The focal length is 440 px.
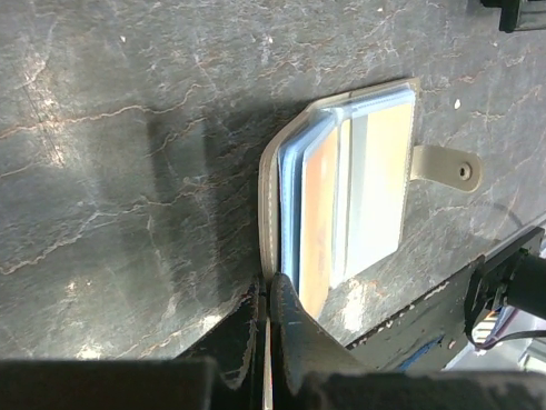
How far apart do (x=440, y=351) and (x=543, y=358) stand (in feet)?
1.55

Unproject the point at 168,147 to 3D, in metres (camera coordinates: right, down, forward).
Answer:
(-0.035, -0.019, 0.148)

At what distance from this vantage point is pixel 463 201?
347 millimetres

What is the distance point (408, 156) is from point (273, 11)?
0.373ft

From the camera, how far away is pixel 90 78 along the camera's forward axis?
12.4cm

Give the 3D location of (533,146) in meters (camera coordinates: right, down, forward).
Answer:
(0.261, -0.059, 0.436)

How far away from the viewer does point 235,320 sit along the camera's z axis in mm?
101

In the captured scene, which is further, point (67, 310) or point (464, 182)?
point (464, 182)

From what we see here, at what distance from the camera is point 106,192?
0.14 meters

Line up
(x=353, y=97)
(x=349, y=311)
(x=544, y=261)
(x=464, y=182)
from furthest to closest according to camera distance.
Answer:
1. (x=544, y=261)
2. (x=349, y=311)
3. (x=464, y=182)
4. (x=353, y=97)

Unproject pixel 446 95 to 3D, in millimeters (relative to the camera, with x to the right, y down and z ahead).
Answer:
(108, -68, 274)

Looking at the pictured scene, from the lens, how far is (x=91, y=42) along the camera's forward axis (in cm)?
12.2

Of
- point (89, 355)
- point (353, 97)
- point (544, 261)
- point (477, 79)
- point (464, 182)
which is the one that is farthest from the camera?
point (544, 261)

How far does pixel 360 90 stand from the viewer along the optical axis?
21.1cm

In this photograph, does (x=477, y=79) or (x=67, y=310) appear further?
(x=477, y=79)

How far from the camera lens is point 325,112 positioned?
0.18 meters

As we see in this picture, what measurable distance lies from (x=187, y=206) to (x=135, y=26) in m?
0.06

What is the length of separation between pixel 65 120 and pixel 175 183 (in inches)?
1.66

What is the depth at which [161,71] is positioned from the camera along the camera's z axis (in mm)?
139

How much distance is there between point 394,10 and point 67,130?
0.16m

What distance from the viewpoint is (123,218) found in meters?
0.14

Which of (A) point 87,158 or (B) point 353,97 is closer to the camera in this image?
(A) point 87,158
